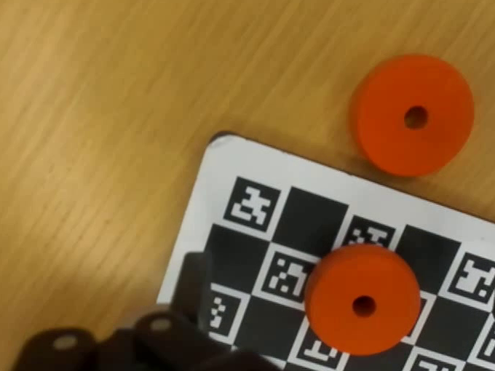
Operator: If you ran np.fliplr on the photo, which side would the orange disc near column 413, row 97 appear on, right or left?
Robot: left
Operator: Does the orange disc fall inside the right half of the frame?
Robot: yes
